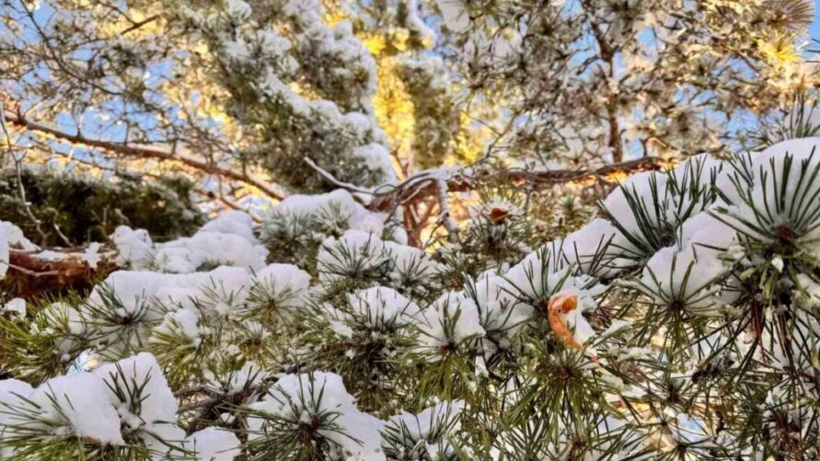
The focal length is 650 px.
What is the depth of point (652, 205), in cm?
50.4
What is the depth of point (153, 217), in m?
1.570
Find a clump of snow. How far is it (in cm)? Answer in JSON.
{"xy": [327, 416], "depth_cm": 57.8}
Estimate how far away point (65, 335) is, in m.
0.721
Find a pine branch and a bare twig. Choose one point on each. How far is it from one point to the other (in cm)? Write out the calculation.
Pine branch: pixel (502, 178), depth ≈ 112.1 cm
Bare twig: pixel (150, 155), depth ≈ 177.5 cm
Offset across the image ≈ 92.5 cm
Depth offset = 177.5 − 112.1 = 65.4 cm
Straight-line distance = √(offset across the image² + depth offset²) = √(92.5² + 65.4²) = 113.3 cm
